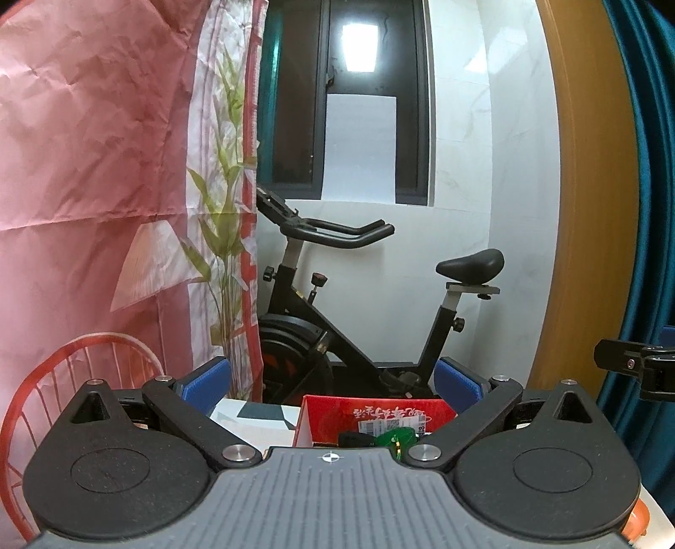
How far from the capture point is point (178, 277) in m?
0.538

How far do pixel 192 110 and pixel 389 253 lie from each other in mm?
975

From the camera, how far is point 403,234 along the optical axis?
1285 millimetres

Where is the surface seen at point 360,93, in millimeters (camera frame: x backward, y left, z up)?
(-1299, -135, 908)

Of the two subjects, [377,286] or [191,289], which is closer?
[191,289]

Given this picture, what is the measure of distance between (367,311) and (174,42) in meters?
1.199

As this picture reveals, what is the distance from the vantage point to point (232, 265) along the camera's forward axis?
780 mm

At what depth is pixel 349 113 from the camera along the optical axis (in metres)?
1.323

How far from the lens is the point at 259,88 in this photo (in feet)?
4.532

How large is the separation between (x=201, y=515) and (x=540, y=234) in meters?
1.049

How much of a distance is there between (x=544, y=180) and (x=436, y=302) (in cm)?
71.0

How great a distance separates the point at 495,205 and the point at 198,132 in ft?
3.734

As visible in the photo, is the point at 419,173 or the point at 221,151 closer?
the point at 221,151

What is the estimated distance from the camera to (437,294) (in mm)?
1321

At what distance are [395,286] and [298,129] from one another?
875mm

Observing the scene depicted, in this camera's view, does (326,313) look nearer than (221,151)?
No

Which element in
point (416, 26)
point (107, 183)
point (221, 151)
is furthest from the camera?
point (416, 26)

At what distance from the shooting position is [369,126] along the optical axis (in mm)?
1329

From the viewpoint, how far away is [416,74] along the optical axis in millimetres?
1247

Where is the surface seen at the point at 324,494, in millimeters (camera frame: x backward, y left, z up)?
(-48, 1, -38)

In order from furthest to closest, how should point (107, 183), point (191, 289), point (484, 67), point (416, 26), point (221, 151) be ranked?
point (416, 26) → point (484, 67) → point (221, 151) → point (191, 289) → point (107, 183)

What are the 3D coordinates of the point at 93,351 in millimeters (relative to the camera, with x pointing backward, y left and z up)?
(-317, 308, -87)

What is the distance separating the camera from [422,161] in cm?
132.7
